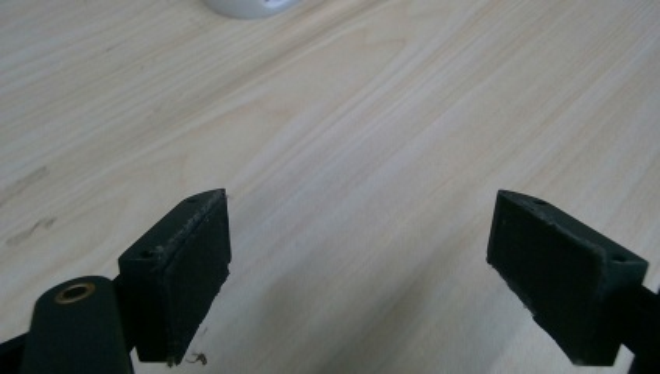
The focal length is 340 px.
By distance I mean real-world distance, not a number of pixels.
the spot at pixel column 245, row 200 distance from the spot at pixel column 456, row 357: 10.0 cm
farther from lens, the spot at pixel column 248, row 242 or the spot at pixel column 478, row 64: The spot at pixel column 478, row 64
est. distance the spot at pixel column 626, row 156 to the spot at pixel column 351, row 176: 12.6 cm
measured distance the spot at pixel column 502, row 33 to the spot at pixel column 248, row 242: 18.0 cm
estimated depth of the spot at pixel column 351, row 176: 14.8 cm
